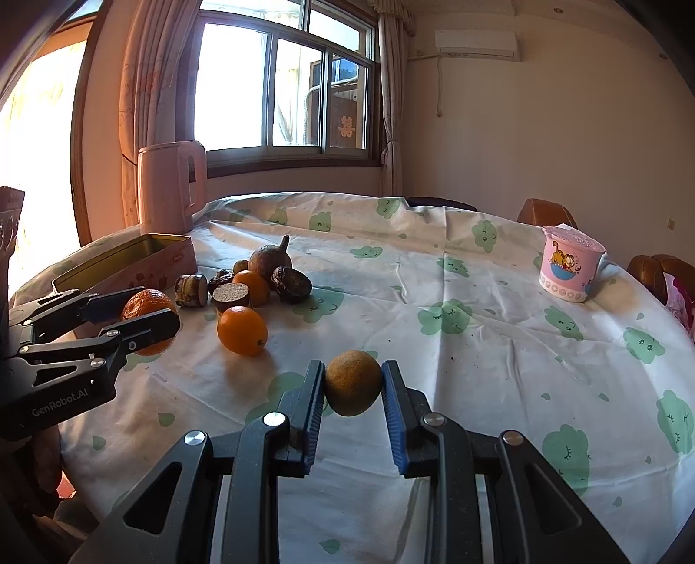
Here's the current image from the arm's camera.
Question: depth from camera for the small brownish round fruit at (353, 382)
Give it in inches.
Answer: 4 inches

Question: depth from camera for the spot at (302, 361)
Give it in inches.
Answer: 7 inches

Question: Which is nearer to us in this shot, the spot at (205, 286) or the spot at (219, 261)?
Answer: The spot at (205, 286)

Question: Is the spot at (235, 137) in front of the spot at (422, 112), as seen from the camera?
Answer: Yes

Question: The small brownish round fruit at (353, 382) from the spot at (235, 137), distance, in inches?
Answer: 64 inches

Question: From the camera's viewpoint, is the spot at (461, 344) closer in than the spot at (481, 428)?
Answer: No

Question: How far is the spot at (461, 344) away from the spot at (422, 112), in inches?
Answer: 105 inches

